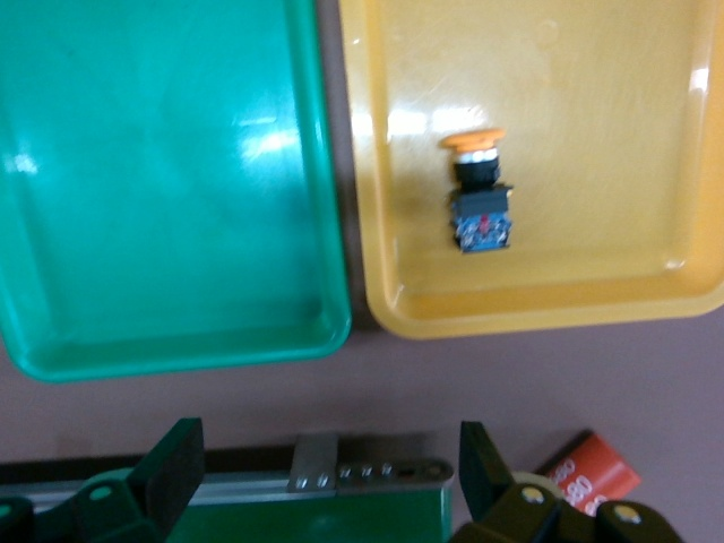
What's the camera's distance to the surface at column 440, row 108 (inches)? Roughly 11.7 inches.
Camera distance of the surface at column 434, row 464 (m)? I'd estimate 0.313 metres.
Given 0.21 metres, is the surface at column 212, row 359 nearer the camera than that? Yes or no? no
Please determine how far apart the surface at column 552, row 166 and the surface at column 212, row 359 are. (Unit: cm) Just about 28.1 centimetres.
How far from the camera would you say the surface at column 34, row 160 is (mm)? 306 millimetres from the camera.
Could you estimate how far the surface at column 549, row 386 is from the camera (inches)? Depth: 13.8 inches.
